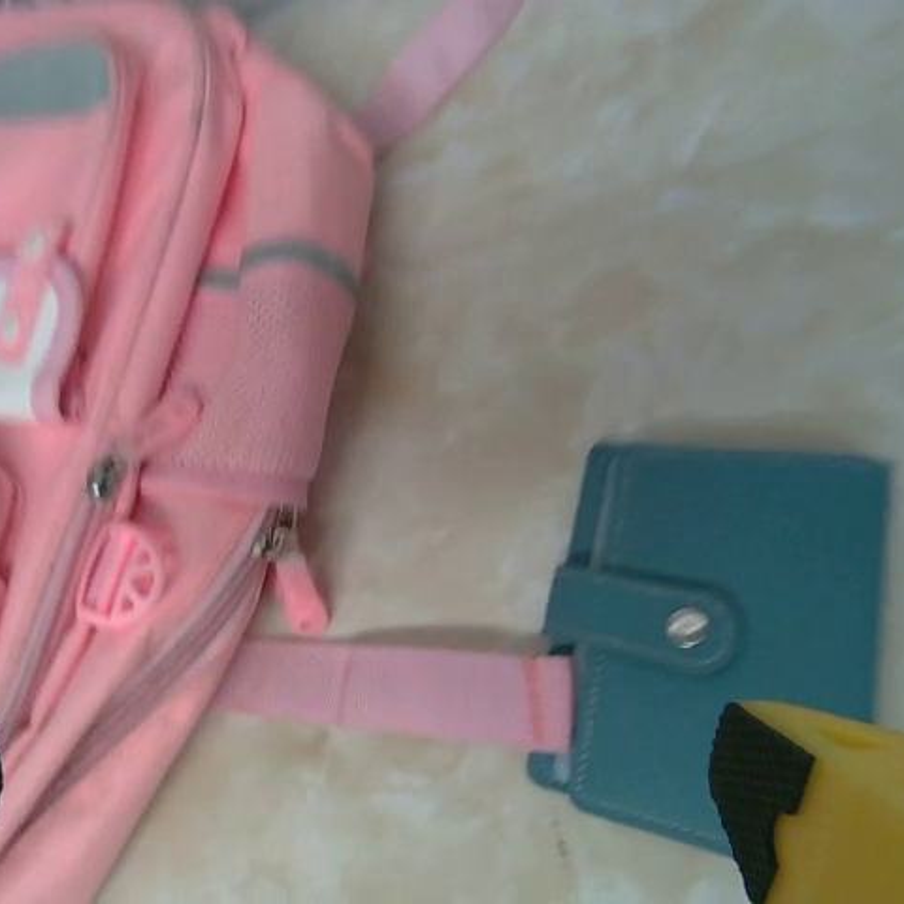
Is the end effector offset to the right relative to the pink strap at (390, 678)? no
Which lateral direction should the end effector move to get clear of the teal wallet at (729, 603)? left
